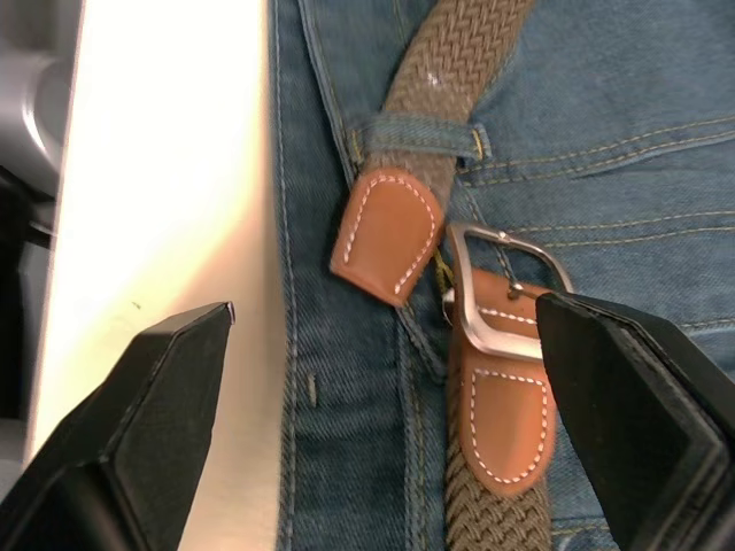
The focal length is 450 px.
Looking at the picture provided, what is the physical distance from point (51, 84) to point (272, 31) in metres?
0.084

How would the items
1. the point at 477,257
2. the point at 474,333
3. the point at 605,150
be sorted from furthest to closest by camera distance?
the point at 605,150
the point at 477,257
the point at 474,333

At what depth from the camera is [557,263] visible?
143 millimetres

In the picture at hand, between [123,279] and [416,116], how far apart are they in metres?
0.111

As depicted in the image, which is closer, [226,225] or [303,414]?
[303,414]

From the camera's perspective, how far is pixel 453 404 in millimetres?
118

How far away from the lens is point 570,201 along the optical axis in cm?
16.2

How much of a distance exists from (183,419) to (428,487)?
0.068 m

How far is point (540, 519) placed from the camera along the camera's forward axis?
0.114 metres

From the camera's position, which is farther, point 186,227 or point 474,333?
point 186,227

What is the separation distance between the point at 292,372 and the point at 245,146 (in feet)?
0.293

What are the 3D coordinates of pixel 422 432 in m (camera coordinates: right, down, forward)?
(0.015, 0.043, 0.118)

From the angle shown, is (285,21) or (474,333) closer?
(474,333)

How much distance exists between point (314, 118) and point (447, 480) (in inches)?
4.52

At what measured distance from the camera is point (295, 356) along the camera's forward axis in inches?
4.77

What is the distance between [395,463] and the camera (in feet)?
0.382

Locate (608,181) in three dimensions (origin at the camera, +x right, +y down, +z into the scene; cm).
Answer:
(9.0, -3.3, 16.6)

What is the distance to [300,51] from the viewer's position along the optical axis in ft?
0.504

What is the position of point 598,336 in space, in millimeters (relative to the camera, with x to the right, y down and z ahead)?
(38, 11, 73)

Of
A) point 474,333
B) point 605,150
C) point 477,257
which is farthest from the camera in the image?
point 605,150

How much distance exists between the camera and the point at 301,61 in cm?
15.5

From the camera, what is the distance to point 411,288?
0.420 feet

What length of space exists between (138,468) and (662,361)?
0.075 metres
